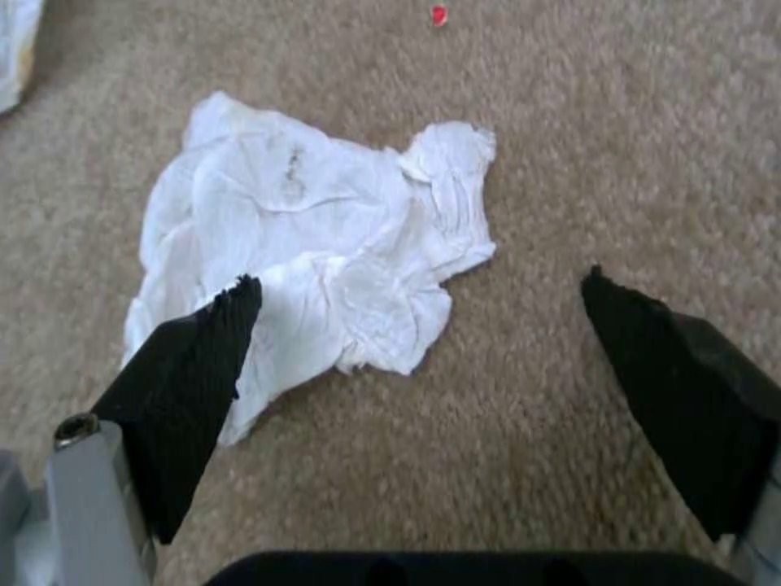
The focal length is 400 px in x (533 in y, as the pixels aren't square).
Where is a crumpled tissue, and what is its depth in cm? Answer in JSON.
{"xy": [326, 252], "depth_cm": 12.5}
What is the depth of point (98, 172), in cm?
16.6
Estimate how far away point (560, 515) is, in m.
0.102
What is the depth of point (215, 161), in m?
0.136
